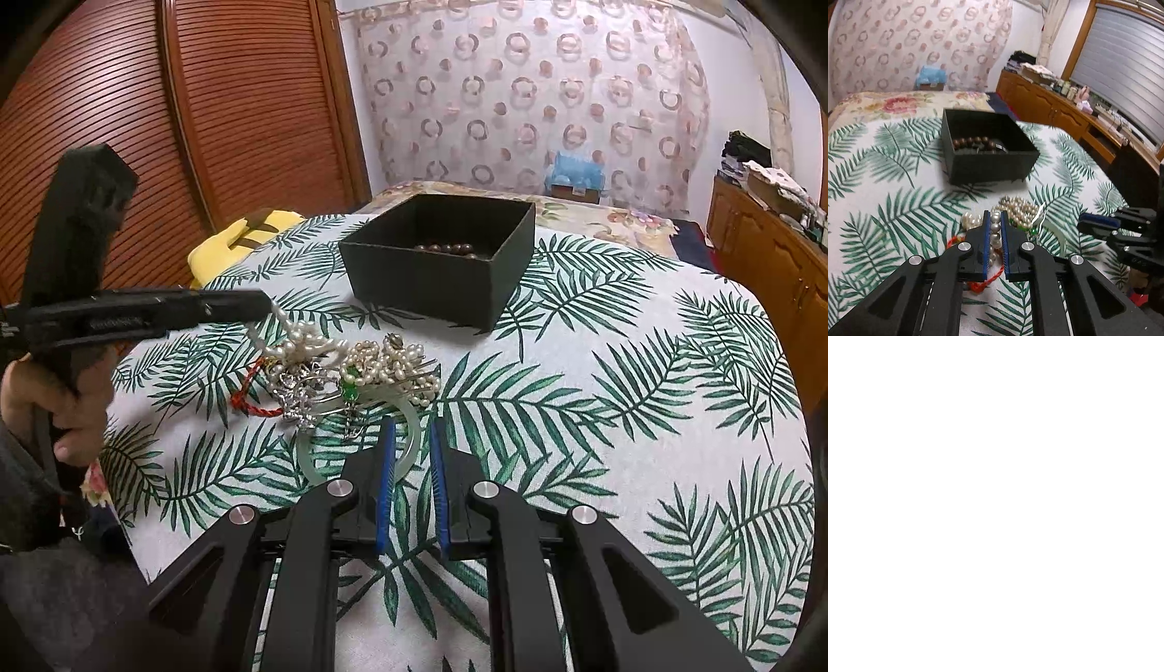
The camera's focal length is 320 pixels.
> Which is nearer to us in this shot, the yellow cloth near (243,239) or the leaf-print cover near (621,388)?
the leaf-print cover
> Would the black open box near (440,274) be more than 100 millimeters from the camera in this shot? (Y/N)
Y
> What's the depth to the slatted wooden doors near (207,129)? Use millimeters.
642 millimeters
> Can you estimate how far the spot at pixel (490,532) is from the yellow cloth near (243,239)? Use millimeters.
825 millimeters
